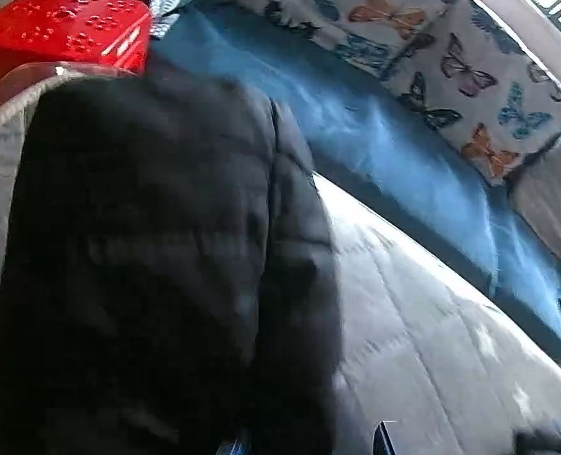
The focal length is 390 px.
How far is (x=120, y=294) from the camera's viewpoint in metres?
0.088

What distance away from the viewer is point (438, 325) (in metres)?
0.205

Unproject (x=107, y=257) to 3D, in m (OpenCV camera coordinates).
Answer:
(-0.042, 0.005, 0.089)

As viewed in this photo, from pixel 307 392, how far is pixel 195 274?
4.6cm

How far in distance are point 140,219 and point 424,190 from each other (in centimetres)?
98.1

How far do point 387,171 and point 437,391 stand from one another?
0.805 m

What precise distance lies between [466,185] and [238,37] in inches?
31.99

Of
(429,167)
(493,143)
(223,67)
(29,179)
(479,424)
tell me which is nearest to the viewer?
(29,179)

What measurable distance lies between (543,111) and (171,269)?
157.2cm

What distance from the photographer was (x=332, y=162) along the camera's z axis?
0.830 m

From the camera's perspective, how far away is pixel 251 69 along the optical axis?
896 millimetres

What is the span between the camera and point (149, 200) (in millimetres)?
94

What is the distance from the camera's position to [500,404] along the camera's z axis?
0.643ft

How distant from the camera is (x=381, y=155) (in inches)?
37.83

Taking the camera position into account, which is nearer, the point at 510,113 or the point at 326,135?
the point at 326,135

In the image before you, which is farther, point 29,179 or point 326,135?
point 326,135

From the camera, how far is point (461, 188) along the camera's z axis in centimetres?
113.3

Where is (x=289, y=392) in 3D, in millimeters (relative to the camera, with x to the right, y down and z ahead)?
(2, 46, 103)

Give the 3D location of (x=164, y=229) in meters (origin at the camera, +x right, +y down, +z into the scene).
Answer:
(-0.028, 0.000, 0.094)

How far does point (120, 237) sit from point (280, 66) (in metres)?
1.001

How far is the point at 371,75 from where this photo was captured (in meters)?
1.297

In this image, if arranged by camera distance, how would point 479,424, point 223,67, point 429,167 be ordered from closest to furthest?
point 479,424 < point 223,67 < point 429,167

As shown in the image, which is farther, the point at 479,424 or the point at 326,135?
the point at 326,135
